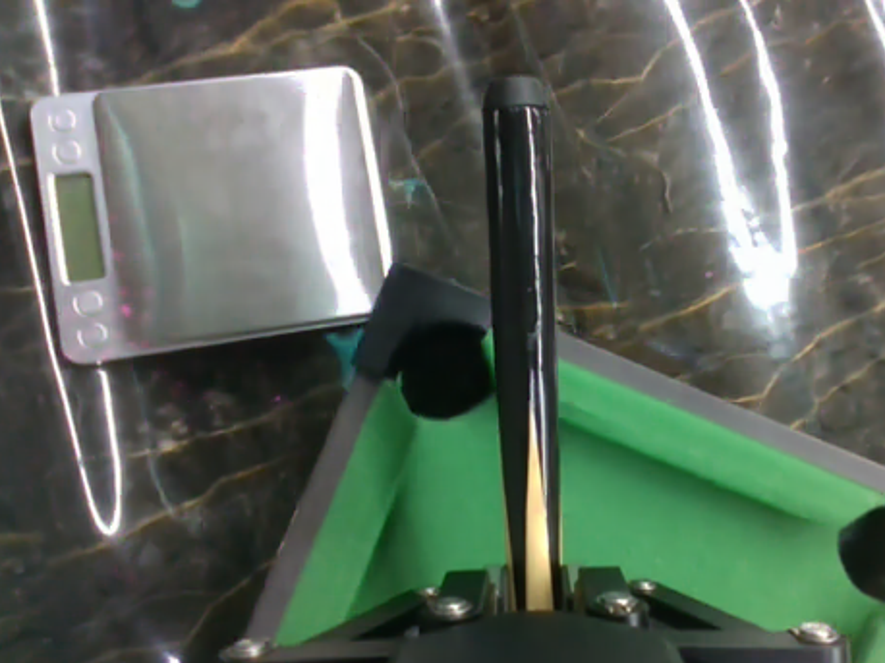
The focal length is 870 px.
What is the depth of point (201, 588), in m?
0.346
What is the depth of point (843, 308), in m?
0.384
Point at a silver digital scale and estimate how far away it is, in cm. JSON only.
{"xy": [215, 200], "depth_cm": 34.2}
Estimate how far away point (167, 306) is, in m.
0.336
